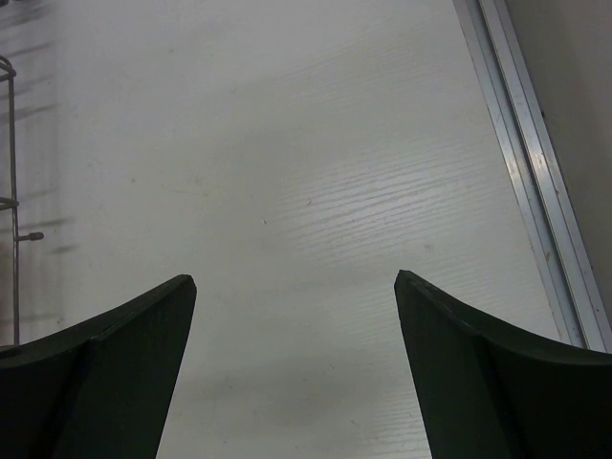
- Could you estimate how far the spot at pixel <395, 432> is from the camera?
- Approx. 10.1 inches.
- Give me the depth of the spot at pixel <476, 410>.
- Approx. 3.1 inches.
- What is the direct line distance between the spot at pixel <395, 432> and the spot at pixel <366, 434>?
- Approx. 0.8 inches.
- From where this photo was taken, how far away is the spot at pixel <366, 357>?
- Approx. 10.5 inches.
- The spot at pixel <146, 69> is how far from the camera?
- Approx. 13.0 inches.
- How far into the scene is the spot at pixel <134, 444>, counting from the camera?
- Approx. 3.8 inches.
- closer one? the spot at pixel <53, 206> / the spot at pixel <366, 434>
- The spot at pixel <366, 434>.
